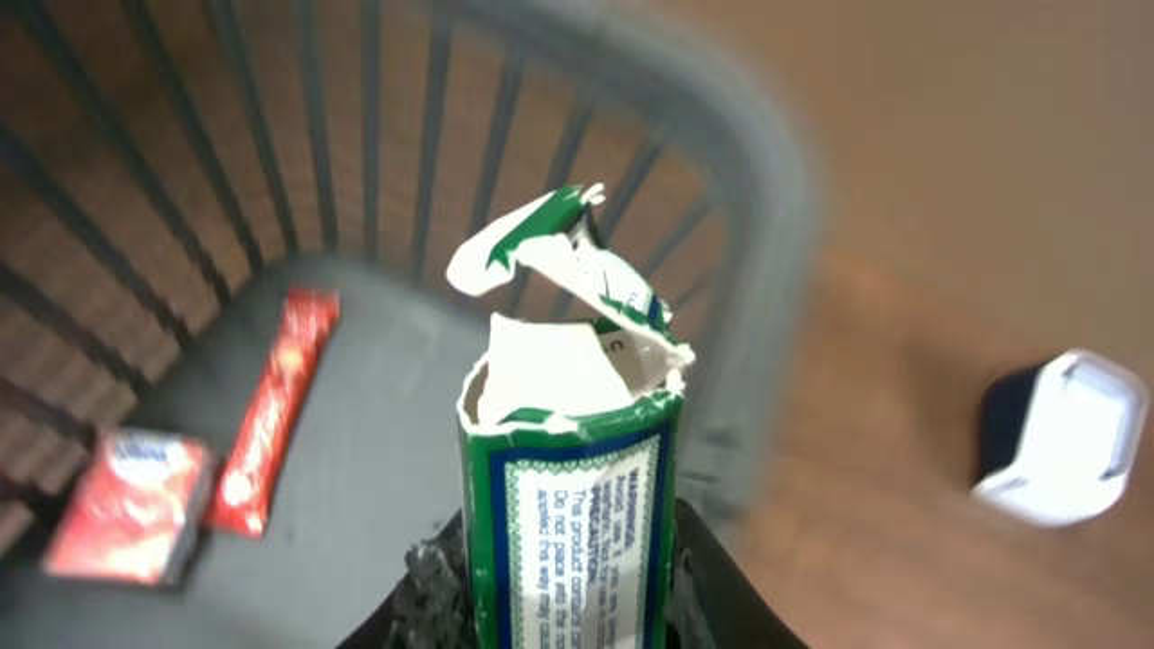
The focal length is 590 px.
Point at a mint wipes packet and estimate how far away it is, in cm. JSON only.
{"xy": [590, 521], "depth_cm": 6.6}
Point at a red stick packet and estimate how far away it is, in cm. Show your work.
Pixel: (238, 512)
Endpoints: (233, 530), (314, 295)
Apparent size = √((314 − 233)² + (530 − 295)²) = 249 px
Actual size ≈ 14.9 cm
Depth = focal length × actual size / apparent size = 590 × 14.9 / 249 = 35.3 cm
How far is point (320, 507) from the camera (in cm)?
34.3
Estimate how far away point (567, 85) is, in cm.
25.1
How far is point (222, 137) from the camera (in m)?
0.31
